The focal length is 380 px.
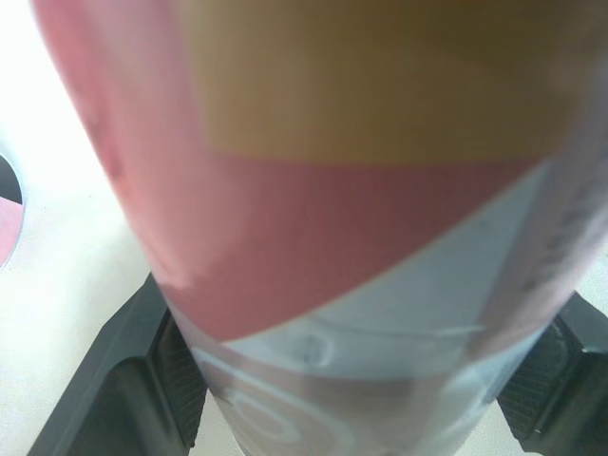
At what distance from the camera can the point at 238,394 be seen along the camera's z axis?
6.3 cm

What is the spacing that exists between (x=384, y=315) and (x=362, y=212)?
0.02 metres

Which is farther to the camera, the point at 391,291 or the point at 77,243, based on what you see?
the point at 77,243

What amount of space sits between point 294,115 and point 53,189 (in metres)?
0.14

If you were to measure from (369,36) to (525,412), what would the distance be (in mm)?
69

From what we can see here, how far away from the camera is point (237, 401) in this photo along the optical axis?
65 millimetres

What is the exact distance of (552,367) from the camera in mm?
61

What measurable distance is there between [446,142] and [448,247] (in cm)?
1.4

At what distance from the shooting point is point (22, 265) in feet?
0.43

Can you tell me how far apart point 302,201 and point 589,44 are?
3.6 cm

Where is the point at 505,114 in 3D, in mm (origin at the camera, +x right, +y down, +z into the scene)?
(23, -13, 42)

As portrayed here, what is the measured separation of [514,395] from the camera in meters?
0.07

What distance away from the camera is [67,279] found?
0.416 feet

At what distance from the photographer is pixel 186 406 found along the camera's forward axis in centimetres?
6.8

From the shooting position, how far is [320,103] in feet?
0.13

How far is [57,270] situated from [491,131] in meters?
0.14

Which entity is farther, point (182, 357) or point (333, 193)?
point (182, 357)

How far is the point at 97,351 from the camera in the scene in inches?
2.35

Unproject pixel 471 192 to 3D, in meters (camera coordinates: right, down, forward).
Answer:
(0.020, -0.004, 0.046)

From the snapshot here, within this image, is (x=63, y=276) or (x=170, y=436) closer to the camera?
(x=170, y=436)

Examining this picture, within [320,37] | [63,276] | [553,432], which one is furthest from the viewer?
[63,276]

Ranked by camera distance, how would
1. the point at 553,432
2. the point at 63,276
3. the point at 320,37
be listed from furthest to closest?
the point at 63,276 > the point at 553,432 > the point at 320,37

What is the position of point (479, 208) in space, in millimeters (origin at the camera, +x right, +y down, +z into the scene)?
(22, -2, 47)
